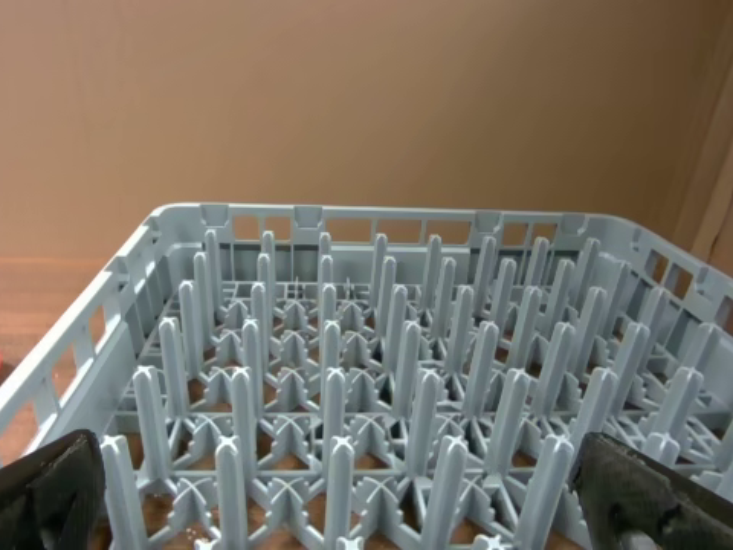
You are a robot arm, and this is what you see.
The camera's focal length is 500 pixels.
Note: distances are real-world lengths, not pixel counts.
Distance of point (545,228) relative to point (307,411)? No need to be exact.
Looks like 33 centimeters.

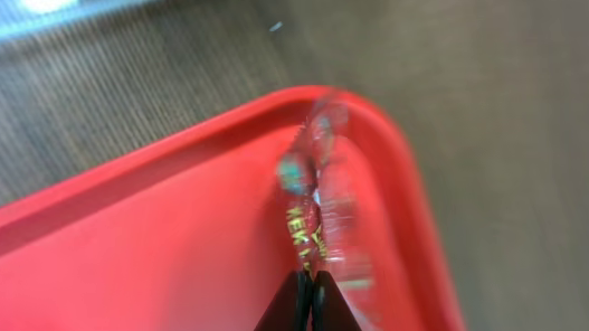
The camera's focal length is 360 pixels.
Distance of point (214,113) relative to point (577,277)? No need to be exact.
Looks like 27 centimeters.

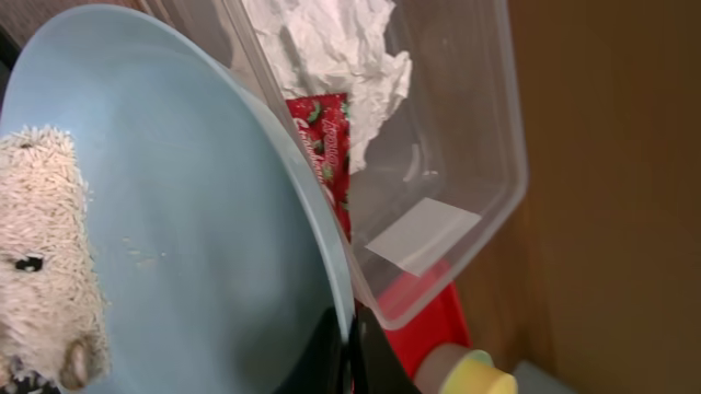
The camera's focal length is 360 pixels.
Distance of point (394,70) relative to point (392,16)? No need to be exact.
Looks like 6 centimeters.

